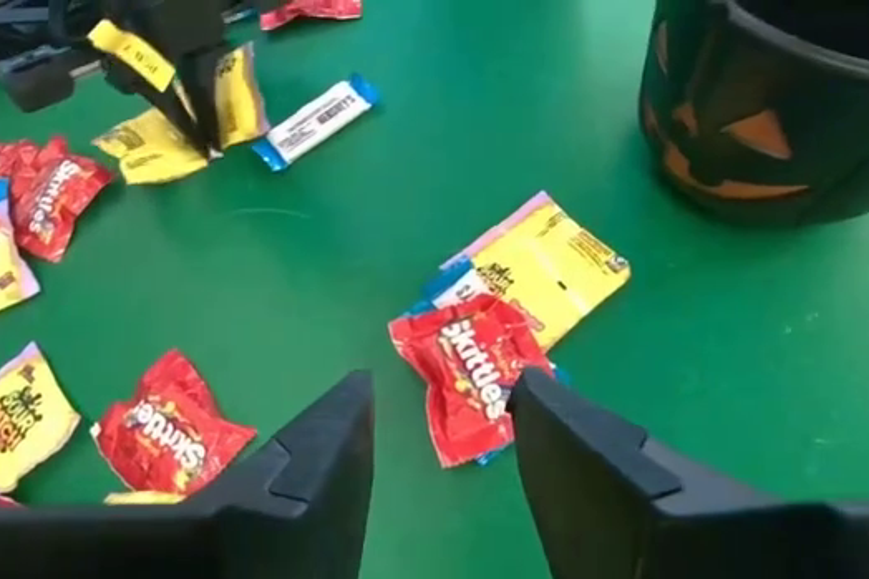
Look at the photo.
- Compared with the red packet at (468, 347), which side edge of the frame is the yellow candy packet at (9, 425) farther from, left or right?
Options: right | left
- right
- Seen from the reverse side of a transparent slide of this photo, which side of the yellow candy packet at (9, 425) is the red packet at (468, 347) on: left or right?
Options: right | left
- left
